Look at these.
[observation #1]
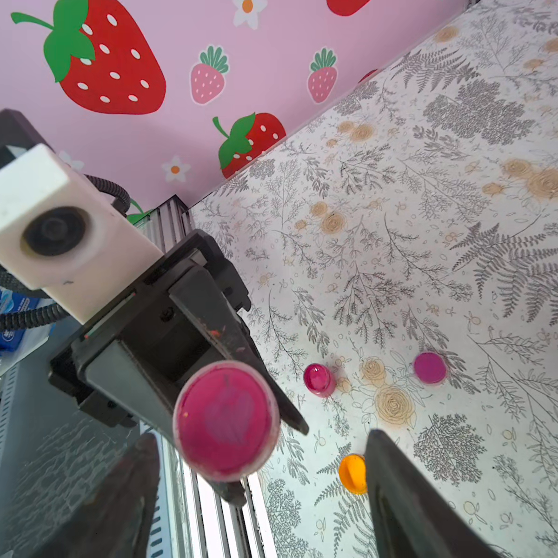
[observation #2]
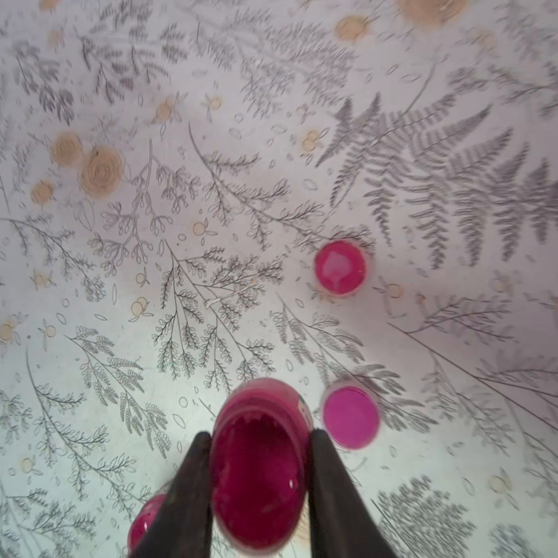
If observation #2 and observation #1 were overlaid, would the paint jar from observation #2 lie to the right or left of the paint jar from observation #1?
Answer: right
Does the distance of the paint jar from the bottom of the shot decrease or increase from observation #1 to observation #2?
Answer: increase
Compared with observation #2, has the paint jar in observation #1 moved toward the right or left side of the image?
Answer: left
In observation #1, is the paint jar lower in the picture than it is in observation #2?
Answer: yes
